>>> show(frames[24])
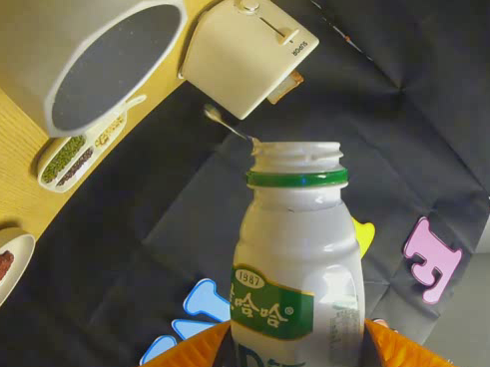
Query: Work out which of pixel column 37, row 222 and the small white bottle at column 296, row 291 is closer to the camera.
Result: small white bottle at column 296, row 291
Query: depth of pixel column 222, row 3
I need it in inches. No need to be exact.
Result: 17
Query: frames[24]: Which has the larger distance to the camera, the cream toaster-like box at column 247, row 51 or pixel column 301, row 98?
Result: pixel column 301, row 98
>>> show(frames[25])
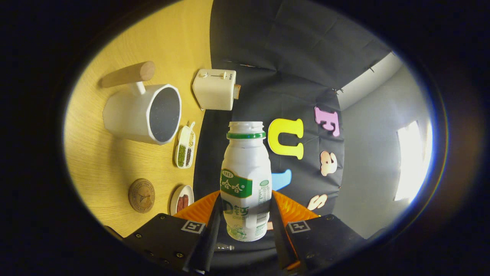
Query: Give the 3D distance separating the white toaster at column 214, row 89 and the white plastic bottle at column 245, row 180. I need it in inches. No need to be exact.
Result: 17
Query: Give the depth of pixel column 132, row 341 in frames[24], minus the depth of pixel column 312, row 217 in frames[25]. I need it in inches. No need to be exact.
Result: 24
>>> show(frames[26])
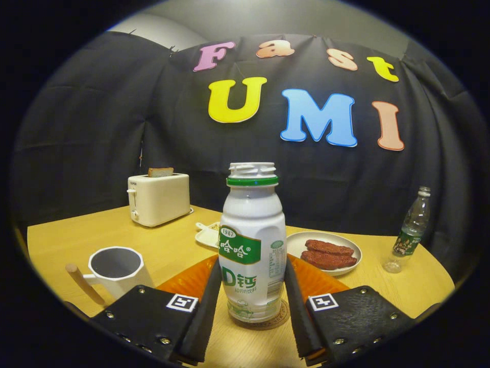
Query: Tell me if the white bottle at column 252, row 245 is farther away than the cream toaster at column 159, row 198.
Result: no
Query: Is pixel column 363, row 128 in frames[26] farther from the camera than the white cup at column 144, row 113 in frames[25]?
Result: yes
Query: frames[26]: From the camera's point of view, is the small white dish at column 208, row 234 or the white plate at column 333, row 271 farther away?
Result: small white dish
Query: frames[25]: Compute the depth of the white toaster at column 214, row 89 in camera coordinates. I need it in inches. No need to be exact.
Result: 17
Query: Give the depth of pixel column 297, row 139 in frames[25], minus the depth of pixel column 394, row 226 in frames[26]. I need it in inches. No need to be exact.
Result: 13
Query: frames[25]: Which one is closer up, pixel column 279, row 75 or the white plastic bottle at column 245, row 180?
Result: white plastic bottle at column 245, row 180
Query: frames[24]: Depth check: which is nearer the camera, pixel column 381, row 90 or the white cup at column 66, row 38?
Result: white cup at column 66, row 38
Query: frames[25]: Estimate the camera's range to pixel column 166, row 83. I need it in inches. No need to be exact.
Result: 9
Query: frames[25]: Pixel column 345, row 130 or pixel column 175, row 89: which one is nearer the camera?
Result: pixel column 175, row 89
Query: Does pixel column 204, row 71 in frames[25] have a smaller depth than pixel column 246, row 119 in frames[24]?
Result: yes
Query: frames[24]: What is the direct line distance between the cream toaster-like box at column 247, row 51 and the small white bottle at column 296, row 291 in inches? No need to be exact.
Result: 17
